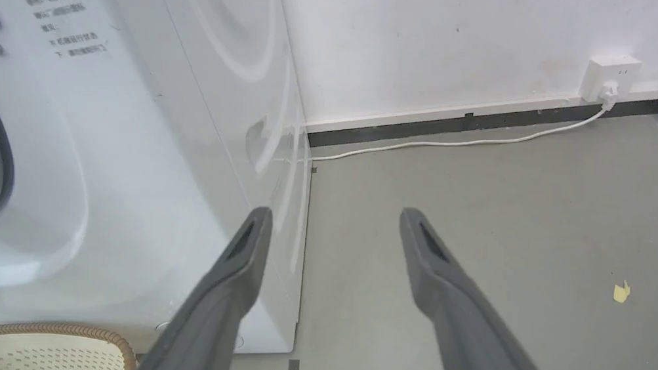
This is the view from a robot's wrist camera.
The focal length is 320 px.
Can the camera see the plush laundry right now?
No

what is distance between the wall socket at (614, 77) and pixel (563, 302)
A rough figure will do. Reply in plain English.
Around 54 centimeters.

